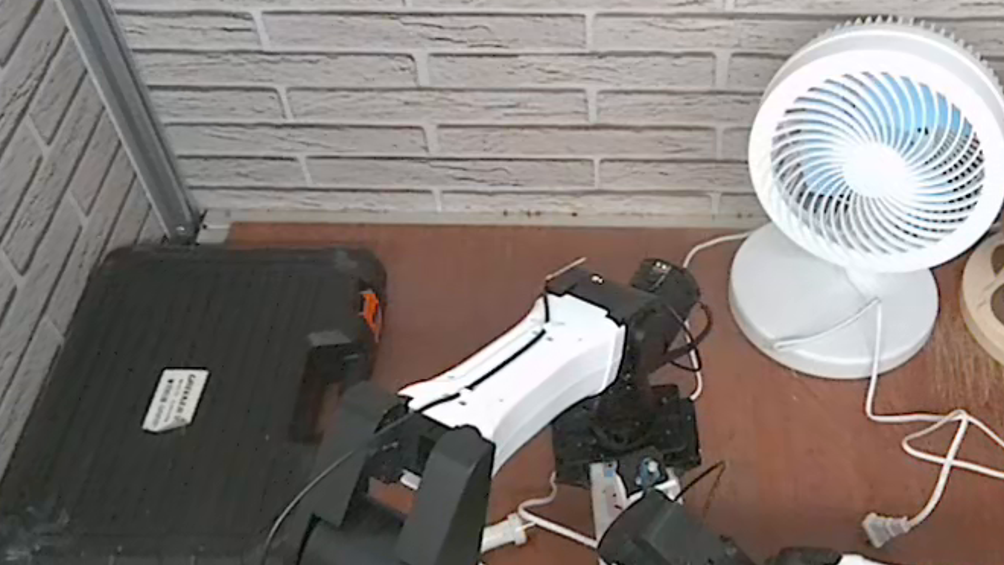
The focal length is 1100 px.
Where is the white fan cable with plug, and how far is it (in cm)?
(949, 442), 92.8 cm
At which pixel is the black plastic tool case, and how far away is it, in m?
(190, 404), 0.981 m
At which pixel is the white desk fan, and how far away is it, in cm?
(878, 153), 90.5 cm
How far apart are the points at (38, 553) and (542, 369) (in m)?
0.50
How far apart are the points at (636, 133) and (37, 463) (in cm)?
64.7
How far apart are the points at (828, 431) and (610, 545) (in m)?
0.40
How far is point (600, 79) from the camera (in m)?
1.12
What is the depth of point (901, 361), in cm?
110.7
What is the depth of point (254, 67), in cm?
111.1
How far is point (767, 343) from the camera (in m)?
1.09
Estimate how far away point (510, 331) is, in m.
0.71
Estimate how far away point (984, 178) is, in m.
0.90
